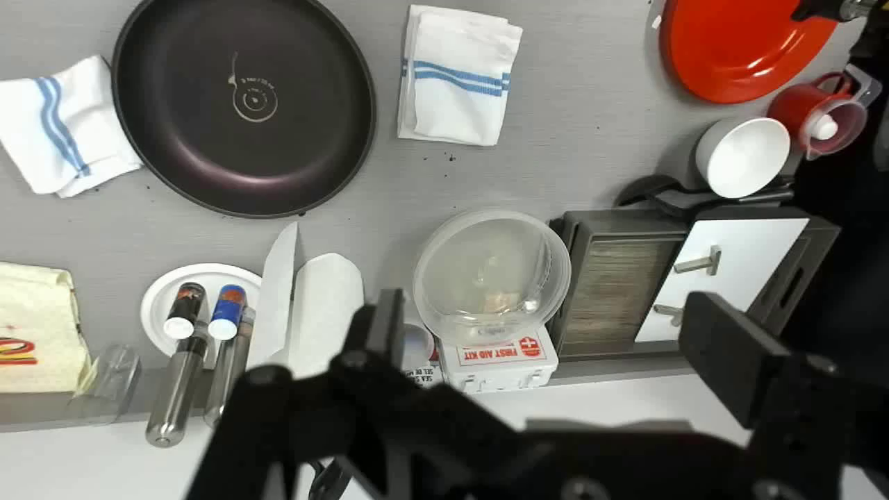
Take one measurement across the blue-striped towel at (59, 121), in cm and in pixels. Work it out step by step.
True size ~ 15.0 cm
Endpoints: (44, 77), (83, 190)
Size in pixels = sqrt((83 - 44)**2 + (190 - 77)**2) = 120 px
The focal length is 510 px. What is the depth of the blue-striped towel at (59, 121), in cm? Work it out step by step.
Depth = focal length * true size / size in pixels = 510 * 15.0 / 120 = 63.8 cm
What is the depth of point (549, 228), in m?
0.797
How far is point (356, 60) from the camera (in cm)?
65.3
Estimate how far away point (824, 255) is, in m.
0.866
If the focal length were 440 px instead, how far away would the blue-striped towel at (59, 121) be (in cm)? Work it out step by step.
Depth = focal length * true size / size in pixels = 440 * 15.0 / 120 = 55.0 cm
